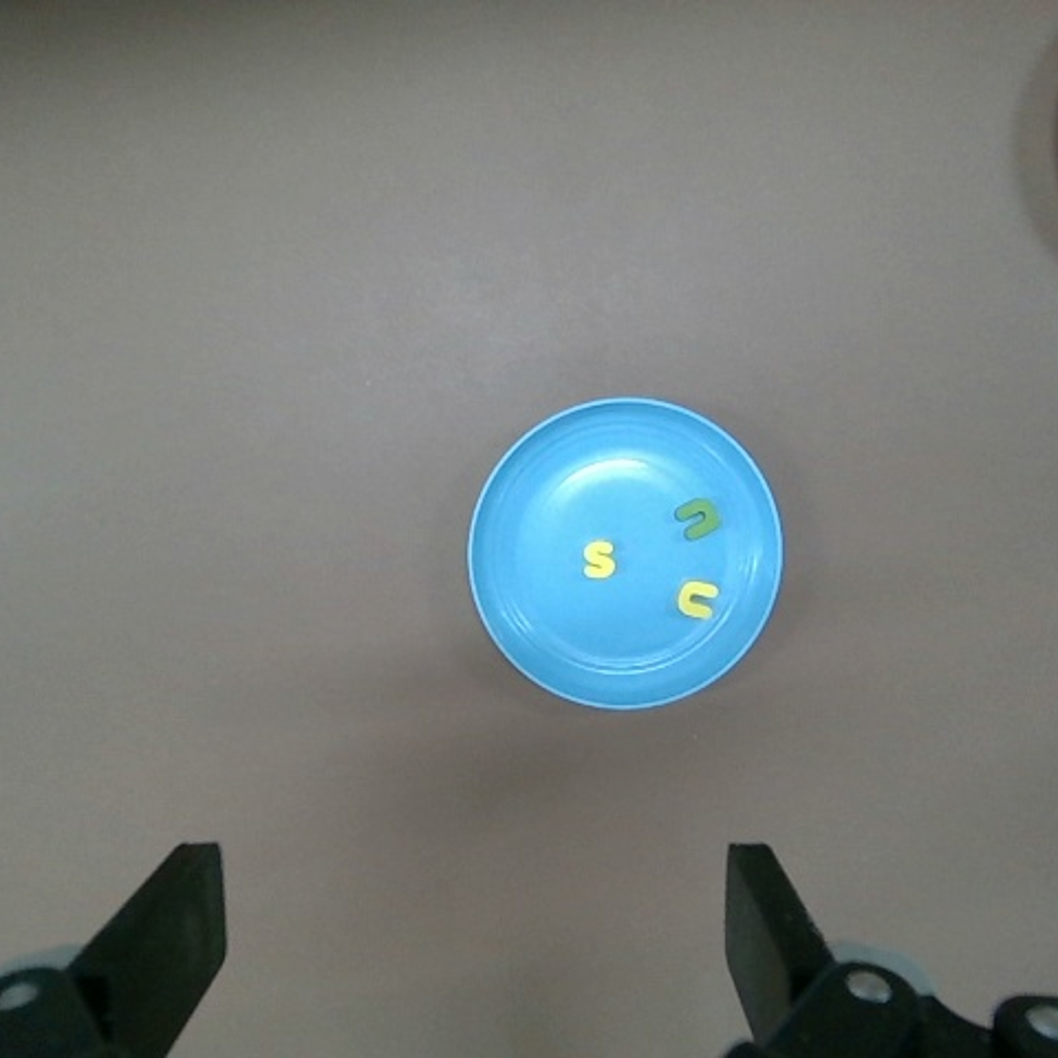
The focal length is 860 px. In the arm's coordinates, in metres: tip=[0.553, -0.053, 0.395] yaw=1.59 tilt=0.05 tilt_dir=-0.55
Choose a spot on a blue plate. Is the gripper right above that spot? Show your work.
Blue plate: pixel (624, 556)
Where the gripper would land: (532, 556)
Gap right in the image ≈ 0.059 m
Gap up in the image ≈ -0.001 m
Image right, in the arm's axes = (cos(yaw), sin(yaw)) = (cos(1.59), sin(1.59)) = (-0.019, 1.000)
Image up, in the arm's axes = (-sin(yaw), cos(yaw)) = (-1.000, -0.019)
Move = gap right × image right + gap up × image up = 0.059 × (-0.019, 1.000) + (-0.001) × (-1.000, -0.019) = (0.000, 0.059) m
New position = tip + move = (0.553, -0.053) + (0.000, 0.059) = (0.553, 0.006) m
Distance to move = √(0.000² + 0.059²) = 0.059 m
Lined up (within 0.02 m)? 0.059 ≥ 0.02, so no
